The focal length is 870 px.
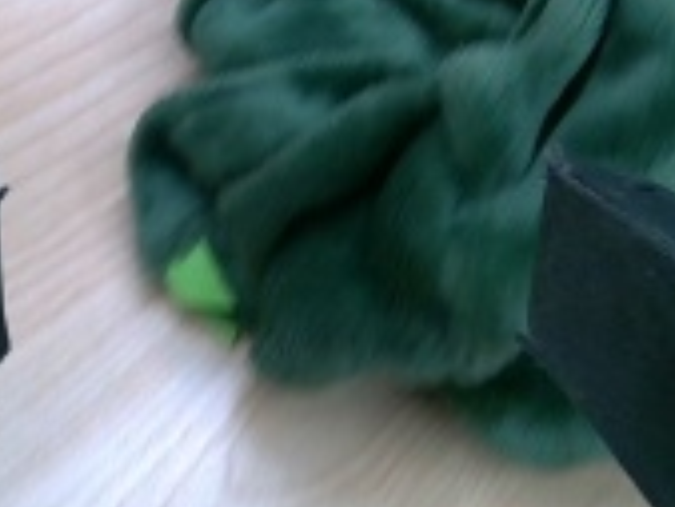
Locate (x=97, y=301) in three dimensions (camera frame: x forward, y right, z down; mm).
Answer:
(202, -57, 12)

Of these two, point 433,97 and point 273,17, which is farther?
point 273,17

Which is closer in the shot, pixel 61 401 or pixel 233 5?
pixel 61 401

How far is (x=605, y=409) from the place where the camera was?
9.6 cm

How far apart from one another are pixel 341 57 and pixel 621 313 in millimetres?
116

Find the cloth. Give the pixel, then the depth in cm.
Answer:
(473,109), 16.1 cm

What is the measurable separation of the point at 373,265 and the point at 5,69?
12.4 centimetres

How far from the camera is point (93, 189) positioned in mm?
217

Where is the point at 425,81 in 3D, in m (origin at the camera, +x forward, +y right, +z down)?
(0.170, 0.016, -0.033)

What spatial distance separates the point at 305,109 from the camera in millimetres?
187

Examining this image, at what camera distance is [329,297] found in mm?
182

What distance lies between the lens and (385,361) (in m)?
0.184

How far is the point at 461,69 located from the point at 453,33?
0.142 feet

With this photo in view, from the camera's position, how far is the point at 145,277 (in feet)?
0.680

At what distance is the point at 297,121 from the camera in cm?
18.5

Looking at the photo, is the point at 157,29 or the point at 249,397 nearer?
the point at 249,397

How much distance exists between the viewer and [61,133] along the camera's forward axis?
0.223 metres

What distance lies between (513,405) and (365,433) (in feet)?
0.104
